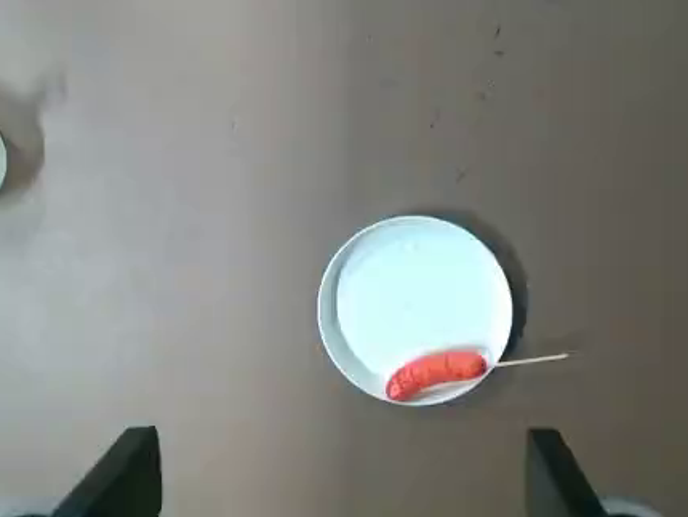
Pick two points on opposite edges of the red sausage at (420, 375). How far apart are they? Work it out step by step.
Real span ≈ 9.6 cm
Edge pixels: (386, 387), (482, 356)
Span in pixels = √((482 − 386)² + (387 − 356)²) = 101 px
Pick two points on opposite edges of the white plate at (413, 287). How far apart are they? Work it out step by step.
Real span ≈ 18.3 cm
Edge pixels: (319, 310), (511, 310)
Span in pixels = 511 − 319 = 192 px
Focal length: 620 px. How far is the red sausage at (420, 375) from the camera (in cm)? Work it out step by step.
Depth = focal length × real span ÷ span in pixels = 620 × 9.6 ÷ 101 = 58.9 cm
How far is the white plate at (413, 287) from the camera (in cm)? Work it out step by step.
Depth = focal length × real span ÷ span in pixels = 620 × 18.3 ÷ 192 = 59.1 cm
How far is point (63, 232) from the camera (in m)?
0.624
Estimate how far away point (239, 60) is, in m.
0.589
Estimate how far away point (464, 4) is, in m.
0.566
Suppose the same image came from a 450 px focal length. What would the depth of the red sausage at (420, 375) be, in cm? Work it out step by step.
Depth = focal length × real span ÷ span in pixels = 450 × 9.6 ÷ 101 = 42.8 cm
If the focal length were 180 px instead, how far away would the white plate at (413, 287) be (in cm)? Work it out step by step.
Depth = focal length × real span ÷ span in pixels = 180 × 18.3 ÷ 192 = 17.2 cm
